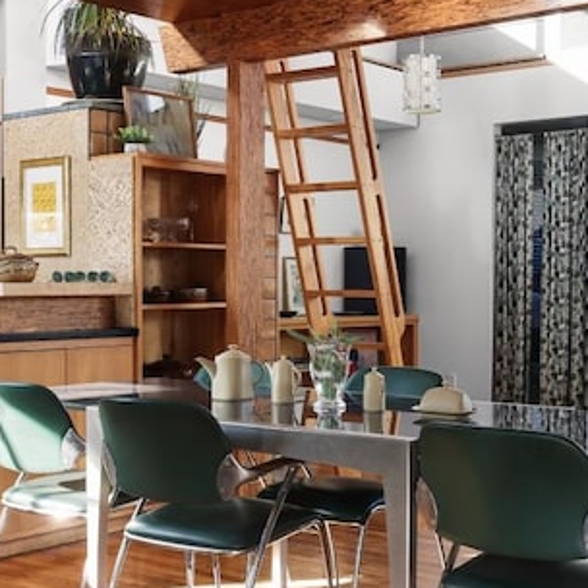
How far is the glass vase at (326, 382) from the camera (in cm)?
374.0
